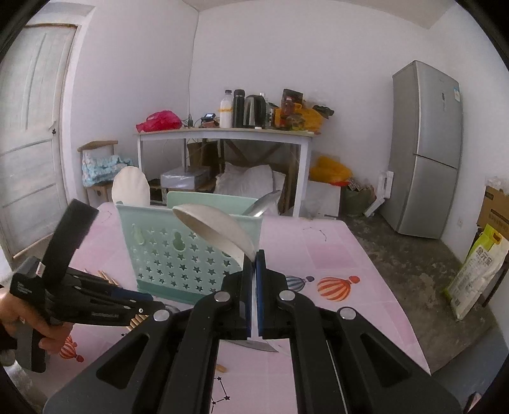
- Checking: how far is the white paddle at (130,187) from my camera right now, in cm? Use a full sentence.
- From the viewpoint of this photo, the white paddle at (130,187) is 23.3 centimetres away.
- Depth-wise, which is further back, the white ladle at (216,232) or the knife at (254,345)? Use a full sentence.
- Between the white ladle at (216,232) and the knife at (254,345), the greater distance from the camera belongs to the knife.
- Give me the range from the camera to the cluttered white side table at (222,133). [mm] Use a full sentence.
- Relative to the camera, the cluttered white side table at (222,133) sits at a depth of 939 millimetres.
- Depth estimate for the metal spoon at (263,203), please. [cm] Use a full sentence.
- In this image, the depth of the metal spoon at (263,203) is roughly 20.3 centimetres.
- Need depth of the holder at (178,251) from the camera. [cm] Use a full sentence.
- Along the camera's viewing axis, the holder at (178,251) is 21.3 centimetres out.
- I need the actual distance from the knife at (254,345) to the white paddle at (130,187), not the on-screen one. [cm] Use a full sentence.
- The straight-line distance between the knife at (254,345) and the white paddle at (130,187) is 26.1 centimetres.
